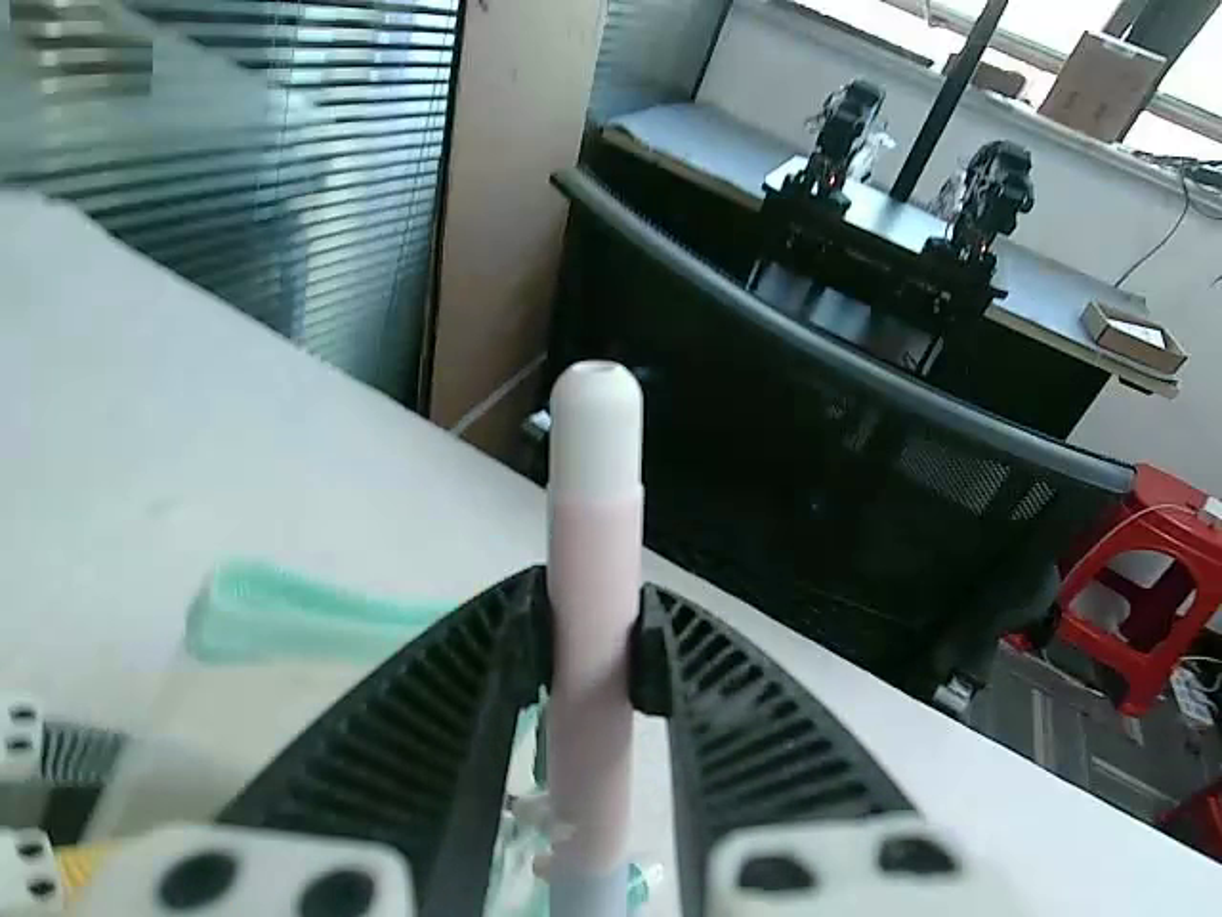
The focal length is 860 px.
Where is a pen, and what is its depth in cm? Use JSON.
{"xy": [594, 478], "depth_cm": 12.4}
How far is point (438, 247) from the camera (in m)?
1.29
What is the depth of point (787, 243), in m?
1.38
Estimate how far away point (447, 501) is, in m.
0.62
